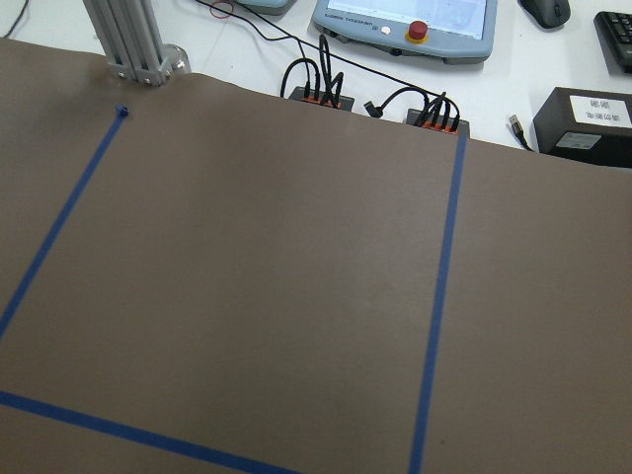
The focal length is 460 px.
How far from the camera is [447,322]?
448 mm

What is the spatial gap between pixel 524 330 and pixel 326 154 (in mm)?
284

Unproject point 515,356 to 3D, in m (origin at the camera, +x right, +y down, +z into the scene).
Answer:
(0.190, 0.116, 0.436)

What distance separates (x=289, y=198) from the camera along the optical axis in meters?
0.505

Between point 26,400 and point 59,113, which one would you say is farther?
point 59,113

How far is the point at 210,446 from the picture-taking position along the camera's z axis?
1.272 feet

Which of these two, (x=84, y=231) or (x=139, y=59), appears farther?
(x=139, y=59)

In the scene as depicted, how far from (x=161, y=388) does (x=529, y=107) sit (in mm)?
662

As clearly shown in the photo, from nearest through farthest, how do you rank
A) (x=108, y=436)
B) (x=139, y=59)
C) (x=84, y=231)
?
(x=108, y=436) < (x=84, y=231) < (x=139, y=59)

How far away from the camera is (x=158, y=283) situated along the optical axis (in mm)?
453

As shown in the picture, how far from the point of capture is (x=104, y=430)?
1.278 ft

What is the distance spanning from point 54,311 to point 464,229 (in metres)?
0.423

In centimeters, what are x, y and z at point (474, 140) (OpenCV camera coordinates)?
(19.1, -11.5, 55.5)

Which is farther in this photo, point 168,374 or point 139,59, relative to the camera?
point 139,59

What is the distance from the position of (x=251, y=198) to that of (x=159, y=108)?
173 mm

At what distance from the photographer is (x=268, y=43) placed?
0.760 m

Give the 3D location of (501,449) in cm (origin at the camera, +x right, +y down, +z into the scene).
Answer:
(16.0, 18.7, 39.7)

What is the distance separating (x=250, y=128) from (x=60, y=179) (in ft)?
0.713

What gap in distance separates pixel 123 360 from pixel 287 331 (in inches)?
5.96

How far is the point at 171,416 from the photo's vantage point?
0.397 metres

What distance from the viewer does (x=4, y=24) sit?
0.756 meters

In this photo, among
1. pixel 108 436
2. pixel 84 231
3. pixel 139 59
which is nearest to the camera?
pixel 108 436

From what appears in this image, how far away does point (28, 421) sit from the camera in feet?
1.277
